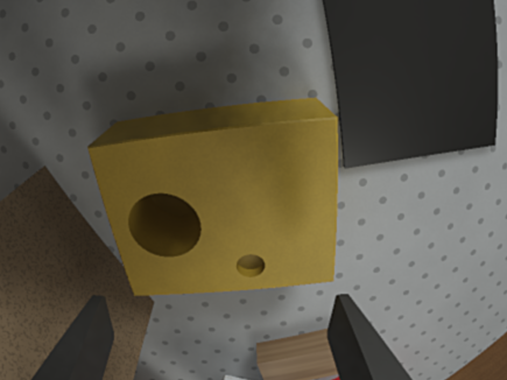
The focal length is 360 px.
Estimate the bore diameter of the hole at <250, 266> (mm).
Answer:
9 millimeters
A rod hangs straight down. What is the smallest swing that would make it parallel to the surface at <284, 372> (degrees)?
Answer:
90 deg
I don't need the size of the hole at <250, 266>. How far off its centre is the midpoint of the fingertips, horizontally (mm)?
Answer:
9 millimeters
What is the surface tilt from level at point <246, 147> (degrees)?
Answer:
0 deg
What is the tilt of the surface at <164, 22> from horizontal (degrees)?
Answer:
0 deg
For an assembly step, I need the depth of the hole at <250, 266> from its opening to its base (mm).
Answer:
4 millimeters
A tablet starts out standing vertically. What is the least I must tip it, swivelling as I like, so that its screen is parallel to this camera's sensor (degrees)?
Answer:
64 deg
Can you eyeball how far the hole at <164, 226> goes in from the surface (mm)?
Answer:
27 millimeters
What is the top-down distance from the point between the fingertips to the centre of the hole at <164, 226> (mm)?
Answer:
22 millimeters
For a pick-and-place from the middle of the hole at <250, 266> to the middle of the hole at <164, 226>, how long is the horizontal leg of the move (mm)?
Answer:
30 millimeters
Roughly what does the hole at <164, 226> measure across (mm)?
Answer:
23 millimeters
